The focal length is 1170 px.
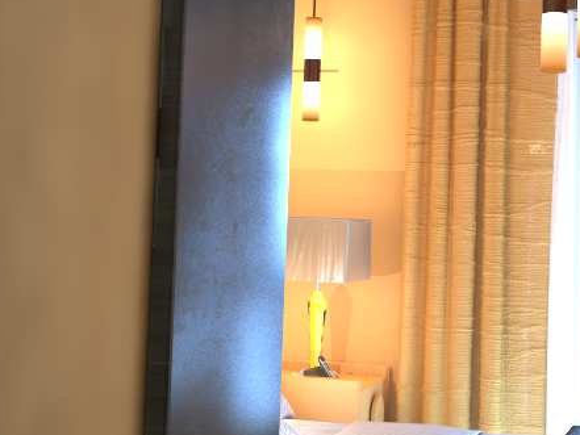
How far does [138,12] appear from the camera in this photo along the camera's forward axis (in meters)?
1.75

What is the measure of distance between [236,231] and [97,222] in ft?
1.52

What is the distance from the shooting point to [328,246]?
5.43 meters

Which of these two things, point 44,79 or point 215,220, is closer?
point 44,79

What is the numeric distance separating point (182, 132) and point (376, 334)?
14.3 ft

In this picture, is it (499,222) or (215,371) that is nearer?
(215,371)

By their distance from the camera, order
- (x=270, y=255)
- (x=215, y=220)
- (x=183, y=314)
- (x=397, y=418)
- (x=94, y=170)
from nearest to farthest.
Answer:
(x=94, y=170)
(x=183, y=314)
(x=215, y=220)
(x=270, y=255)
(x=397, y=418)

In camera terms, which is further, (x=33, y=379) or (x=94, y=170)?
(x=94, y=170)

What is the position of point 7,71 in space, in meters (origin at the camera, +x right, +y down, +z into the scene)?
(-0.34, -0.18, 1.40)

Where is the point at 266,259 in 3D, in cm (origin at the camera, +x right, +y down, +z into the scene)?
(-5, 8, 225)

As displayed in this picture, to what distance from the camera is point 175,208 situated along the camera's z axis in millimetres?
1813

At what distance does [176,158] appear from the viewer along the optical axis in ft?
5.95

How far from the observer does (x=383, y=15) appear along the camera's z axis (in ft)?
19.9

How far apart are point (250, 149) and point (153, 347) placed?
476 millimetres

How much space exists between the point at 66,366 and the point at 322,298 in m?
4.12

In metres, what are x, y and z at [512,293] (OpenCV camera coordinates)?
(1.09, 0.37, 5.72)

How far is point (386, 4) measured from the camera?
607cm

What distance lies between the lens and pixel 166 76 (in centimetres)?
182

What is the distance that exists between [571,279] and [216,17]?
160 inches

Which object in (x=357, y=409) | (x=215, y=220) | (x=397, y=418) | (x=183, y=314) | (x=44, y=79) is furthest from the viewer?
(x=397, y=418)

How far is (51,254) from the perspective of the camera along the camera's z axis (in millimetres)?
1522

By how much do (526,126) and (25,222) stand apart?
178 inches

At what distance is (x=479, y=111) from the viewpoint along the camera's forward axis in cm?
574
